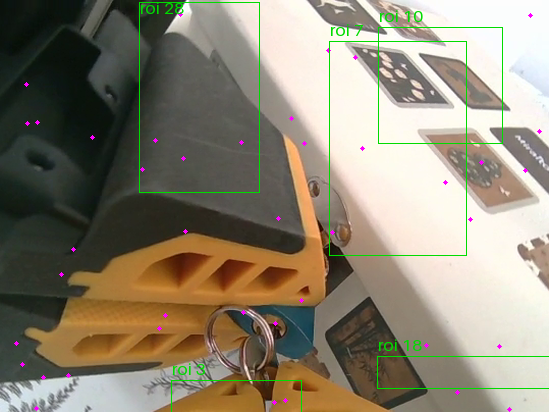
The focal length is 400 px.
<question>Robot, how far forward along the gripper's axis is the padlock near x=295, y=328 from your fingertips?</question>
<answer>1.0 cm in the pointing direction.</answer>
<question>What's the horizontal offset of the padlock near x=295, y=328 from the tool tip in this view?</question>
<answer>Approximately 0.7 cm to the right.</answer>
